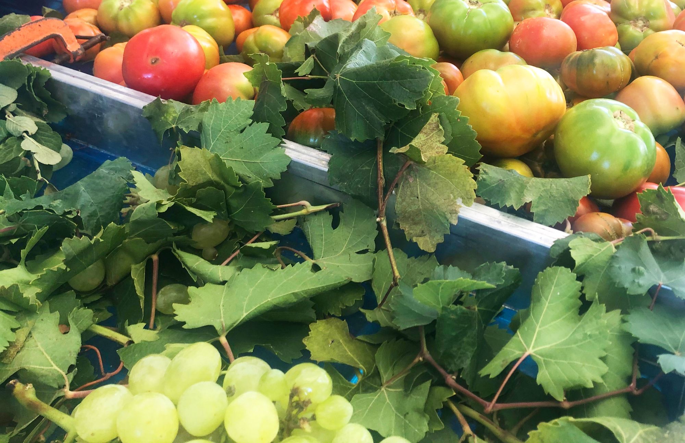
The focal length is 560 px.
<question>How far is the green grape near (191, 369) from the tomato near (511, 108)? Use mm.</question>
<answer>308</answer>
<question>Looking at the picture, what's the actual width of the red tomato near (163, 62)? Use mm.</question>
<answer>80</answer>
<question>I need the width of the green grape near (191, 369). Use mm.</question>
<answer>18</answer>
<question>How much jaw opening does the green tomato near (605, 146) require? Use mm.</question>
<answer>82</answer>
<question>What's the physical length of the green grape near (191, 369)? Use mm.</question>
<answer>33</answer>
